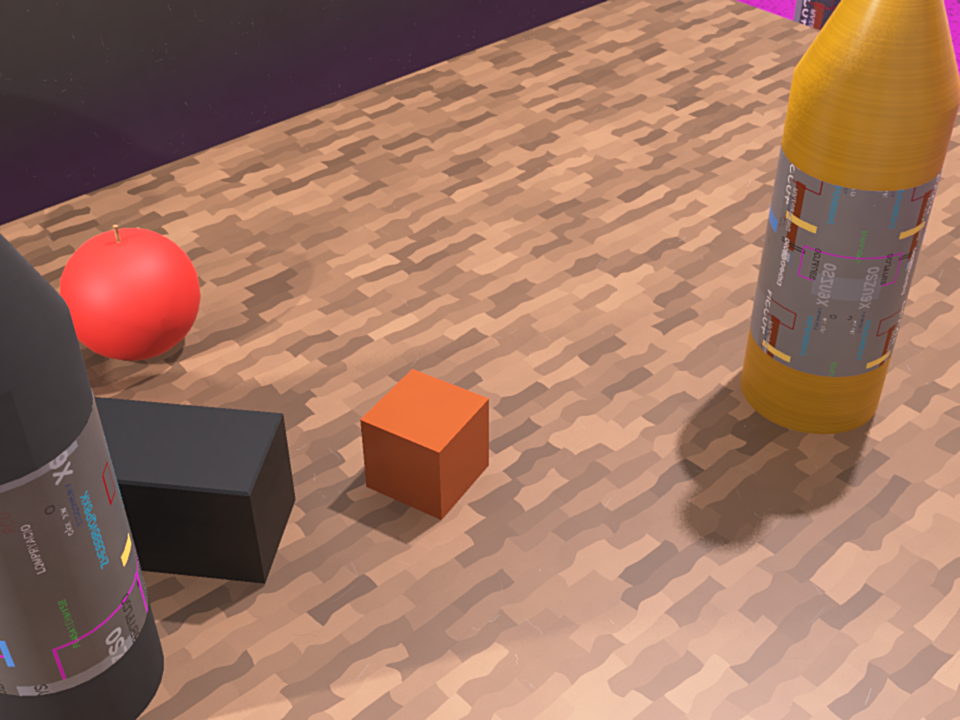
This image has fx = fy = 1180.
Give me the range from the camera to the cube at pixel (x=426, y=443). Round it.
22 inches

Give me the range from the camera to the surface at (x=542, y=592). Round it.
22 inches

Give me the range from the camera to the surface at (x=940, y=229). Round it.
31 inches

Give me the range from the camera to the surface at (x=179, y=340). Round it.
27 inches

